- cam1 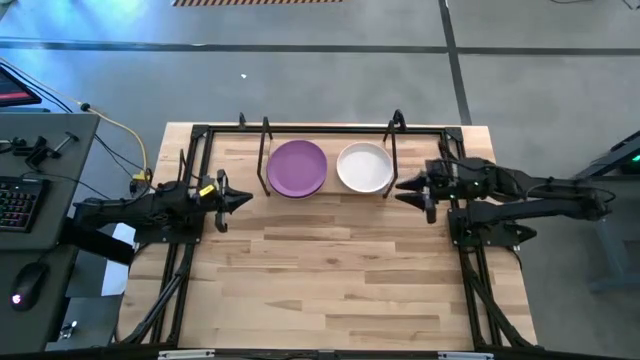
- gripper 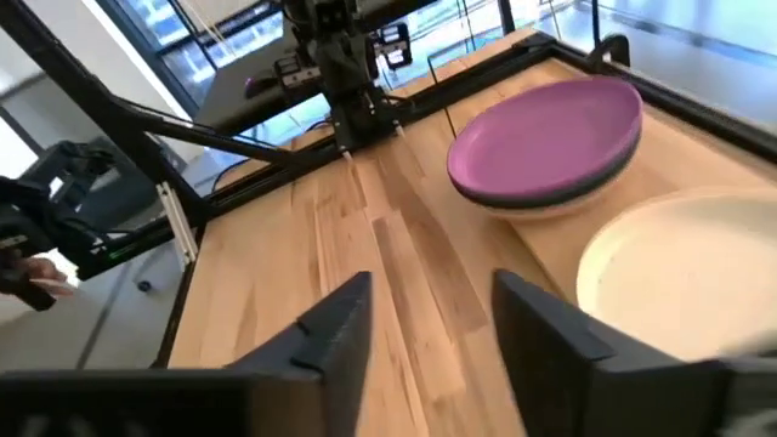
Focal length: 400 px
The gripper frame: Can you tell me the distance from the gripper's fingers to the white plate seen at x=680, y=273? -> 11.5 inches.
